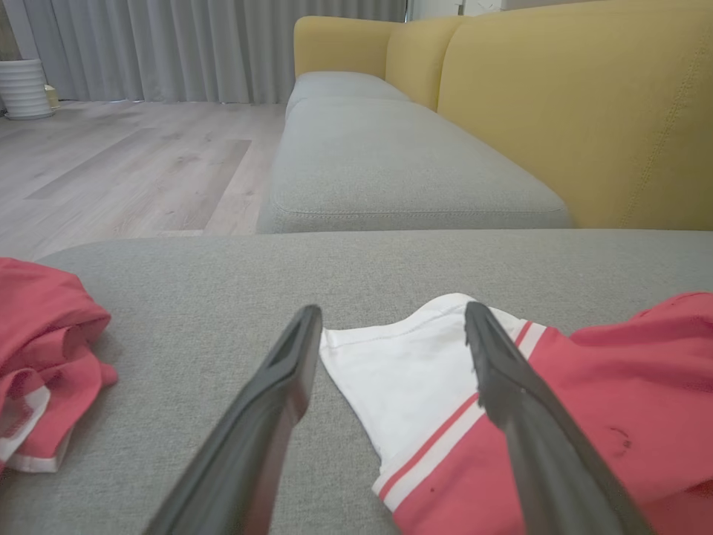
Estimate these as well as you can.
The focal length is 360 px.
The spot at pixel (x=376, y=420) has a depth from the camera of 199 millimeters.
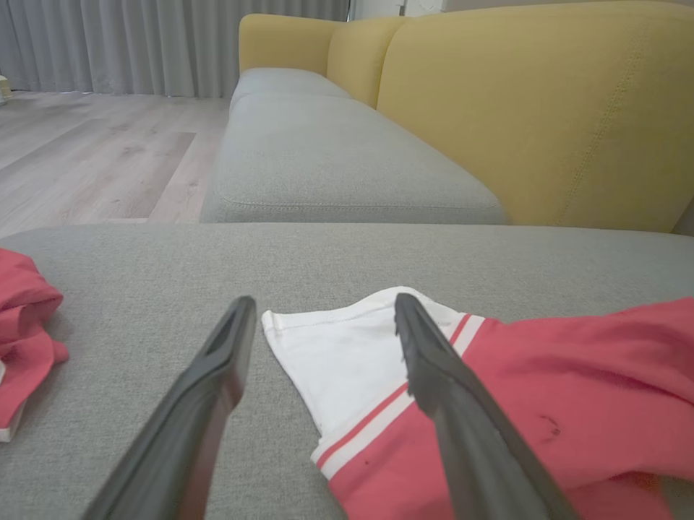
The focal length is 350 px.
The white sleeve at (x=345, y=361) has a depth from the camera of 227 millimeters.
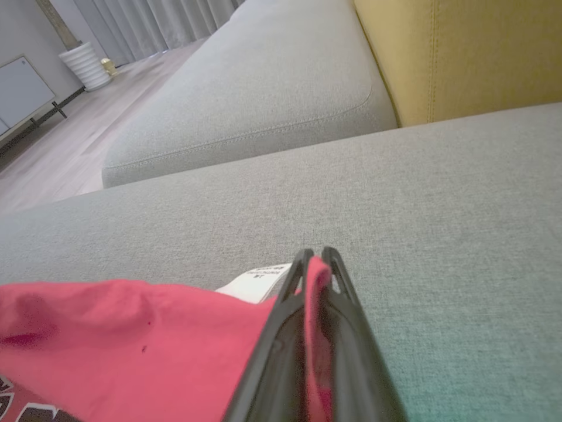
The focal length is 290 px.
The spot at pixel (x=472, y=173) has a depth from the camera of 205 millimeters.
